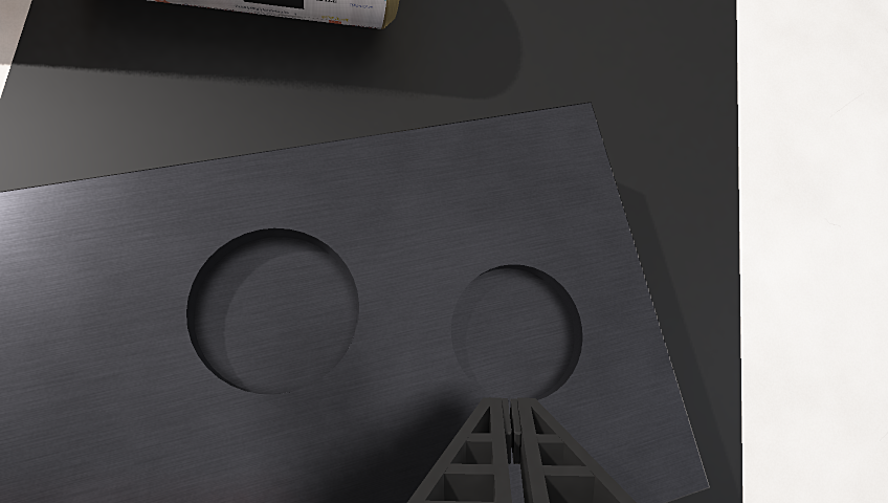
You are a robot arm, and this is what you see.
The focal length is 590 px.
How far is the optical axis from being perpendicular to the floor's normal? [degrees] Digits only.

73

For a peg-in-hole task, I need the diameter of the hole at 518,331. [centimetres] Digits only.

4.4

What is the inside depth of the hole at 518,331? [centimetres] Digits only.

0.7

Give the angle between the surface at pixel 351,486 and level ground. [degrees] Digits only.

0

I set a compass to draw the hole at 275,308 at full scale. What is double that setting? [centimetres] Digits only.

4.9

